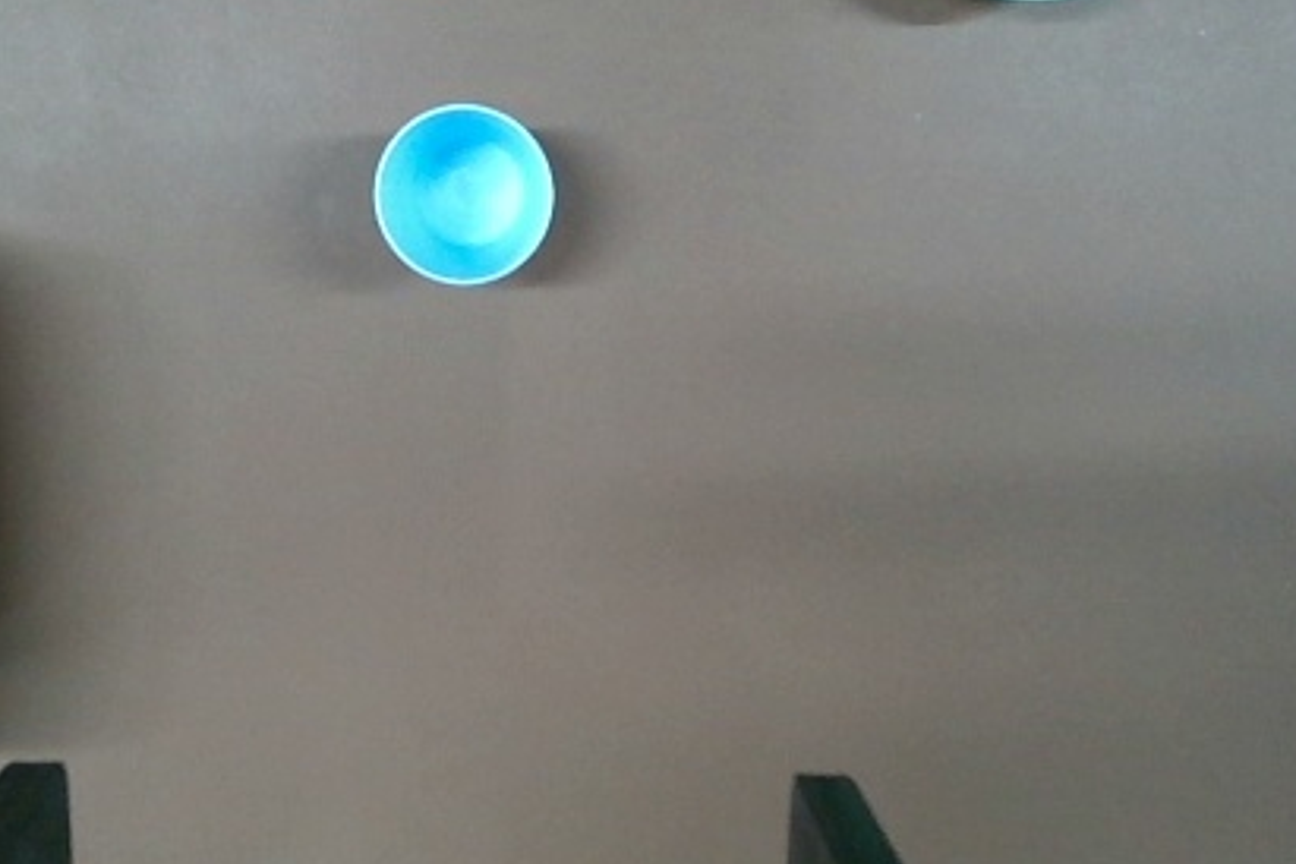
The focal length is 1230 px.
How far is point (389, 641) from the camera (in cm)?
64.5
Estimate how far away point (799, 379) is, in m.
0.62
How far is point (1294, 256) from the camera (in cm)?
61.2
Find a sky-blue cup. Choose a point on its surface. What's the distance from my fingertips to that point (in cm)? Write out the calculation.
Where the fingertips would meet: at (431, 841), depth: about 16.4 cm
Sky-blue cup: at (468, 178), depth: about 59.4 cm
Forward = object depth - fingertip depth = 59.4 - 16.4 = 43.0 cm
Right of the fingertips: about -0.9 cm
Down from the fingertips: about -16.0 cm
Straight-line distance = sqrt(forward^2 + right^2 + down^2) = sqrt(43.0^2 + (-0.9)^2 + (-16.0)^2) = 45.9 cm
